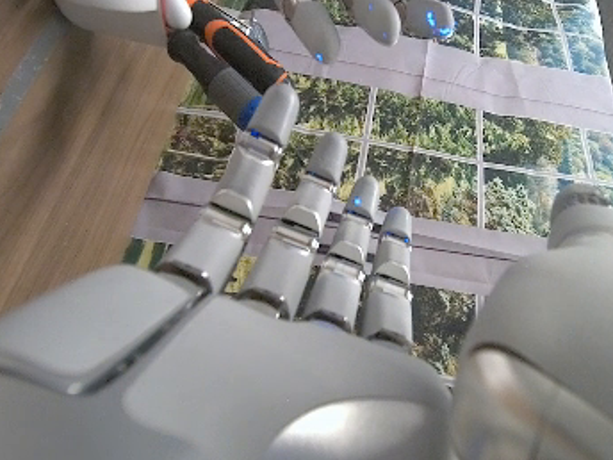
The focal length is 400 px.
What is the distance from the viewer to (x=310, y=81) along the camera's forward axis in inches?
28.15

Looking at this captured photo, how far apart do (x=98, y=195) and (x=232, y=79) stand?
0.772 feet

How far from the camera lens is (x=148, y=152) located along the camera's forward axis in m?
0.609

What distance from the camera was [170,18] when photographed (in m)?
0.365

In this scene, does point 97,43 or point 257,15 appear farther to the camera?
point 257,15

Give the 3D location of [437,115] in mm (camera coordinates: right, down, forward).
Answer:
(235, -190, 674)

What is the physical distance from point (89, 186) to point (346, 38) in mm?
518

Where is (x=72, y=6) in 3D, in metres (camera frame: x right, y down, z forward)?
(-0.182, -0.166, 0.361)

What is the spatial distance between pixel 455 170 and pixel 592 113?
322 millimetres

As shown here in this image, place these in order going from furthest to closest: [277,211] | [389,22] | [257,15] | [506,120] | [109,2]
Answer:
[257,15] → [506,120] → [277,211] → [109,2] → [389,22]

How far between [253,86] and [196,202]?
0.877ft

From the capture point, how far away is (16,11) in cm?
34.0

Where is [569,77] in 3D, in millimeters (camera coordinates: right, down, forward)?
(531, -286, 714)

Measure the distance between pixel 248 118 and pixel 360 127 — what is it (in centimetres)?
35.8

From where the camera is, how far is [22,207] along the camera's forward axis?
0.379 meters

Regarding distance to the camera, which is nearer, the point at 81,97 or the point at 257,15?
the point at 81,97

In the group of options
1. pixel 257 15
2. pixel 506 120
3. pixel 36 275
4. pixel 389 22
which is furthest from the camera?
pixel 257 15

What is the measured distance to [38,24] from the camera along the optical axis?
364 mm

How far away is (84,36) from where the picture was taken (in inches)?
16.68

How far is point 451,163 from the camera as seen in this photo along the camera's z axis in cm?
62.8

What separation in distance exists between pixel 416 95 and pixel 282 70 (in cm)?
38.7

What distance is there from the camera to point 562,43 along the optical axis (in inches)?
30.22

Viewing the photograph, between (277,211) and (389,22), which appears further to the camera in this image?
(277,211)
